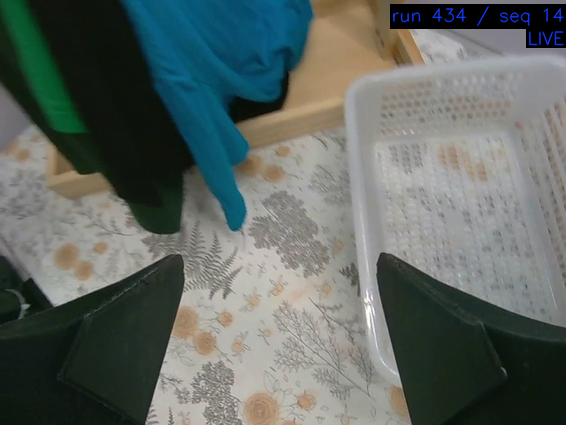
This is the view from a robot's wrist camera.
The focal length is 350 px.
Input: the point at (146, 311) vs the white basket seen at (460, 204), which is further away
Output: The white basket seen at (460, 204).
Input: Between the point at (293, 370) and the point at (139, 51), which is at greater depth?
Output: The point at (293, 370).
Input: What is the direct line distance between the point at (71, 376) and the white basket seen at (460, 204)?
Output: 18.6 inches.
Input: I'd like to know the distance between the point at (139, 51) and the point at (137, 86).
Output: 0.8 inches.
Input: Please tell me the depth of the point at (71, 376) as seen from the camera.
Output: 2.8 inches.
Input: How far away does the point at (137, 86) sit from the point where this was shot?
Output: 8.5 inches.
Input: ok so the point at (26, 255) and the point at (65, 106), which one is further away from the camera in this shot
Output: The point at (26, 255).
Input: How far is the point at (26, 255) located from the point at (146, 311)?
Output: 21.4 inches.
